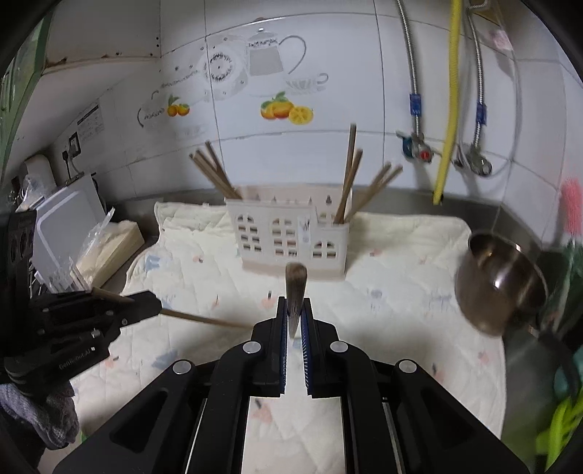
The yellow hose located at 452,110 sits 26.2 centimeters from the camera.
Measured from the camera, the wrapped box located at 109,248 is 44.6 centimeters away.
Taking depth into account, the wrapped box located at 109,248 and the yellow hose located at 452,110 are 81.8 centimeters apart.
The distance from the camera to the beige house-shaped utensil holder located at 288,237 is 34.5 centimeters.
Measured from the camera, pixel 246,223 is 35.1 centimeters away.
Along the camera's viewing axis, pixel 457,355 is 22.0 centimeters out.
Comparing how far pixel 456,203 and pixel 425,89 are from the camera, the nearer is pixel 425,89.
The range from the camera to pixel 327,326 is 9.7 centimeters.
